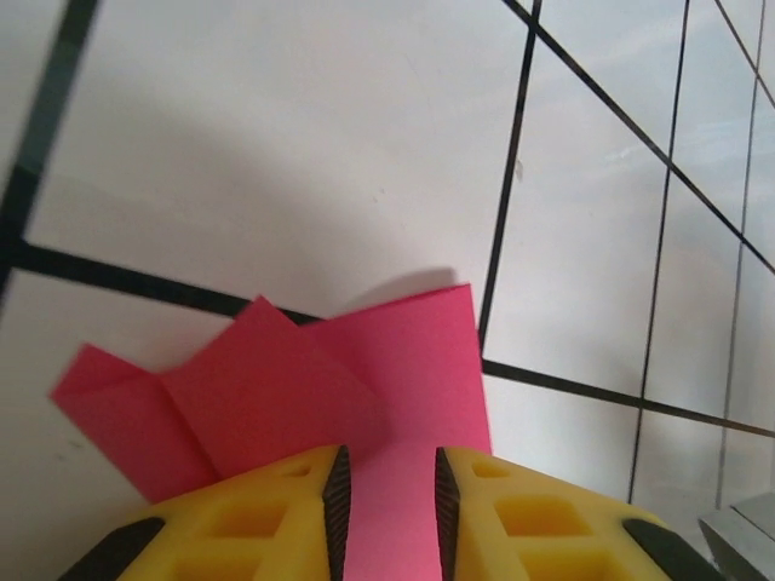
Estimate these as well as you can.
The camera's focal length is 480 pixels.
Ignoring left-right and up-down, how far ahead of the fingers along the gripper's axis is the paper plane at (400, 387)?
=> The paper plane at (400, 387) is 1.8 cm ahead.
